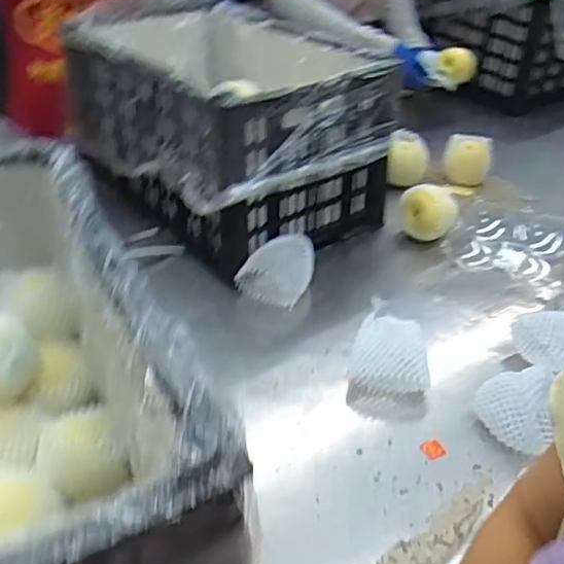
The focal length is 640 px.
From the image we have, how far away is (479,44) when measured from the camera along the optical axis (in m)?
1.62

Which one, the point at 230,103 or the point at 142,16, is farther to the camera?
the point at 142,16

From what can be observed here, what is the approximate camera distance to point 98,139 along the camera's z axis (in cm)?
120.5

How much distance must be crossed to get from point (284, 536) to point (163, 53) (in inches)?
36.64

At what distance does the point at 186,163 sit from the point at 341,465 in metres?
0.49

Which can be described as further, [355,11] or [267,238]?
[355,11]

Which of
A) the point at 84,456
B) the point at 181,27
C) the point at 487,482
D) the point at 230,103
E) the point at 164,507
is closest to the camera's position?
the point at 164,507

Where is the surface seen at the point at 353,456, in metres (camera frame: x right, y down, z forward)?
(0.080, 0.195, 0.706)

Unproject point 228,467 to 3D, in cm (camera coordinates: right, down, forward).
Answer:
(-2.7, 9.6, 33.1)

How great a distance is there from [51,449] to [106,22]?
2.787ft

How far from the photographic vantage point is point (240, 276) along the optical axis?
0.96m

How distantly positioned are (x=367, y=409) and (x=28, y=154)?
0.47 m

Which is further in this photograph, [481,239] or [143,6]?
[143,6]

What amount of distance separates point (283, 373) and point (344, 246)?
1.163ft

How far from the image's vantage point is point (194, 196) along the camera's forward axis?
3.190ft

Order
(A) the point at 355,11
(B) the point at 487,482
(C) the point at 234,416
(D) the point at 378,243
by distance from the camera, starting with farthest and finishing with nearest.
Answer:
(A) the point at 355,11, (D) the point at 378,243, (C) the point at 234,416, (B) the point at 487,482

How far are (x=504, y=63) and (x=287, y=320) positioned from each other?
3.418 feet

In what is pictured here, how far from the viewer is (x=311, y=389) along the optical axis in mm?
799

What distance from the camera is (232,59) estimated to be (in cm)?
125.6

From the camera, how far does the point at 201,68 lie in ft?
4.15

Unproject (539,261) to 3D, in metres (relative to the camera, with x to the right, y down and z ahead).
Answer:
(0.420, -0.033, 1.019)

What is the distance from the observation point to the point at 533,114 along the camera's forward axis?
162.5cm

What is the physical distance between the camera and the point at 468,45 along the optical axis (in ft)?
5.26
